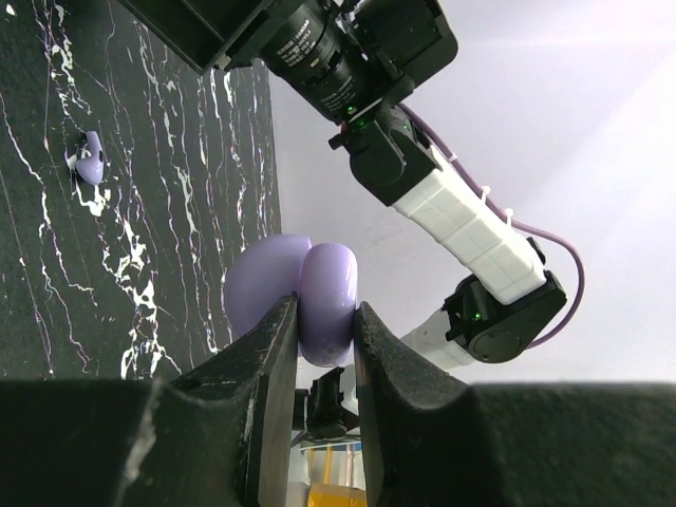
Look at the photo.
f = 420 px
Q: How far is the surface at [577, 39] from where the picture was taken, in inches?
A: 26.9 inches.
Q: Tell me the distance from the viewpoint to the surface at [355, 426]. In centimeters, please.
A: 58.3 centimeters.
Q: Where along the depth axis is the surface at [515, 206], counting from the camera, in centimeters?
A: 77.0 centimeters.
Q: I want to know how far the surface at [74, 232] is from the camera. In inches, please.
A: 9.1 inches.
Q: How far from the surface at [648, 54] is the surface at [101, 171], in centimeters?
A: 83.9 centimeters.
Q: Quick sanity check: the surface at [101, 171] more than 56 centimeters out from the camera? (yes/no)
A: No.
